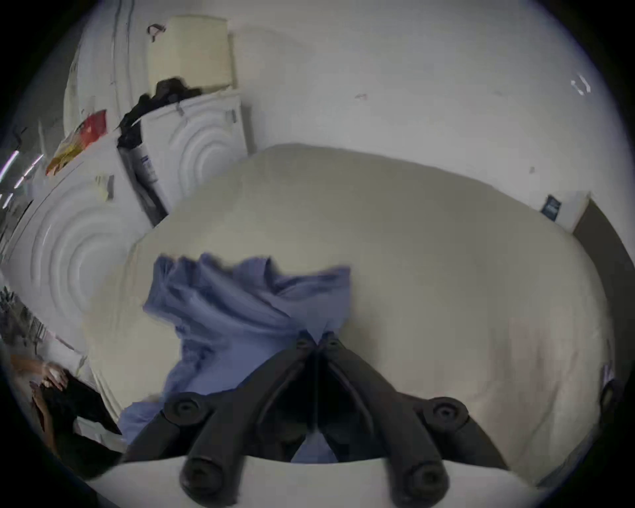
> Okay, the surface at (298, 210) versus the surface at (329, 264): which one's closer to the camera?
The surface at (329, 264)
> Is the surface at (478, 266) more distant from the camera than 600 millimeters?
No
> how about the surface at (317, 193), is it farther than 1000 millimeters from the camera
No
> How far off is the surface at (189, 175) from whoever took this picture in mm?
618 millimeters
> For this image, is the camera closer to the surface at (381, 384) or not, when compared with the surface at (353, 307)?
Yes
